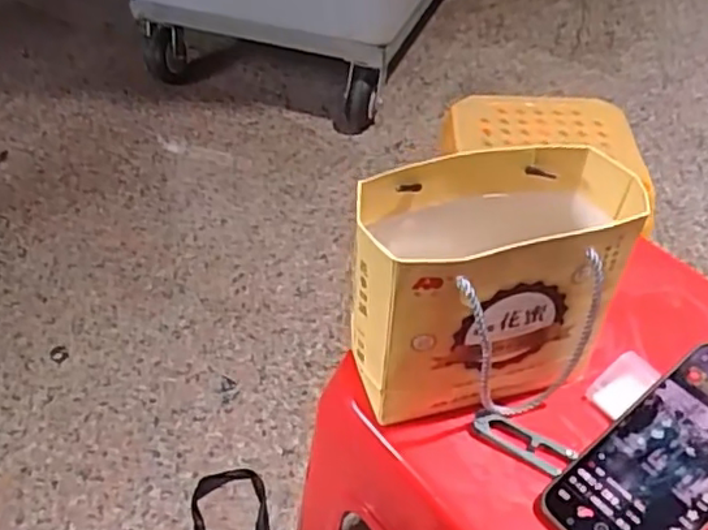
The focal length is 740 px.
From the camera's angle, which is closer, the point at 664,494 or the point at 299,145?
the point at 664,494

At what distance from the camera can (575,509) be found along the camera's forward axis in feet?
1.406

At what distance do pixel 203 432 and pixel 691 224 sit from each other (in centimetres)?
90.8

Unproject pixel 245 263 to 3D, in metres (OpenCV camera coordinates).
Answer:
(-0.183, -0.002, 1.250)

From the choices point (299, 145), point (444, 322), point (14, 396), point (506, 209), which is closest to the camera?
point (444, 322)

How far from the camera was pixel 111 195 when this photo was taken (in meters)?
1.350

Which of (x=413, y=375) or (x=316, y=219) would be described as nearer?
(x=413, y=375)

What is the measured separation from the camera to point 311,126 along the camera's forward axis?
1.513m

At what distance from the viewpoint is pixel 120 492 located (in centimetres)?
95.4

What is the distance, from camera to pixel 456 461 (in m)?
0.466

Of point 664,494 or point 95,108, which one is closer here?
point 664,494

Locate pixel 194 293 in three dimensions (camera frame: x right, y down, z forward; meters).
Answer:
(-0.257, 0.046, 1.194)

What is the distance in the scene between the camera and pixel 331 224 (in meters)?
1.311

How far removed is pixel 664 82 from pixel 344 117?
0.706 m

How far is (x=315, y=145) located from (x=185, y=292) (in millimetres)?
437

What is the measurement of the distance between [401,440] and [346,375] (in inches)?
2.50

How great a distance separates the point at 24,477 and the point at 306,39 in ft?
2.997

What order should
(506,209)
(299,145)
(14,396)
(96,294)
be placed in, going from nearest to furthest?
(506,209)
(14,396)
(96,294)
(299,145)

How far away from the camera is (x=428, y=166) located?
0.441 meters

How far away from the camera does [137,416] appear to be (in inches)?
40.79

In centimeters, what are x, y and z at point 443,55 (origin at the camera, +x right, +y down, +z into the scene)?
(20.9, -49.0, 174.2)

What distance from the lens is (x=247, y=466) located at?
3.239ft

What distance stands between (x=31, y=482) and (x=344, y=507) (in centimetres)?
59.9
